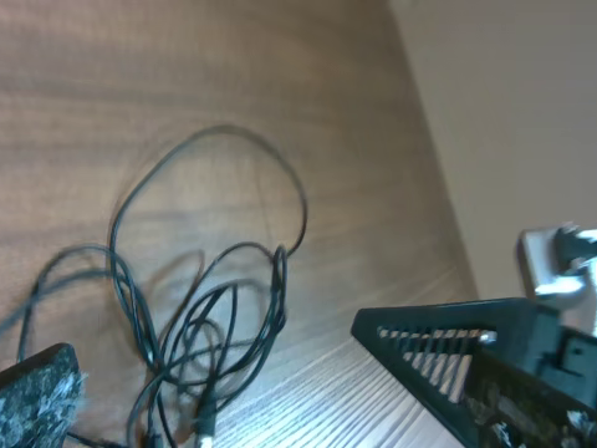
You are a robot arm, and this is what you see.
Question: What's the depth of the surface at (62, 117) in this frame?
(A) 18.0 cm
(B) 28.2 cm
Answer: B

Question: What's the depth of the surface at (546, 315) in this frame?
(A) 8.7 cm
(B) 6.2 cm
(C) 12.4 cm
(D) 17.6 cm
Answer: D

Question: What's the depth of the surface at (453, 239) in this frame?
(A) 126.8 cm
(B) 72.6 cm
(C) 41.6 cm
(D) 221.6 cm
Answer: B

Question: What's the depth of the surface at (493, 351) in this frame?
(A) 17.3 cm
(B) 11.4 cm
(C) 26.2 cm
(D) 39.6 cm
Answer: A

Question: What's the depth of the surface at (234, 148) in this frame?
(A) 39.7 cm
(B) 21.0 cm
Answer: A

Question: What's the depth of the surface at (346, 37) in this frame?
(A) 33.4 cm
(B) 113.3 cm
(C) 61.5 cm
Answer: C

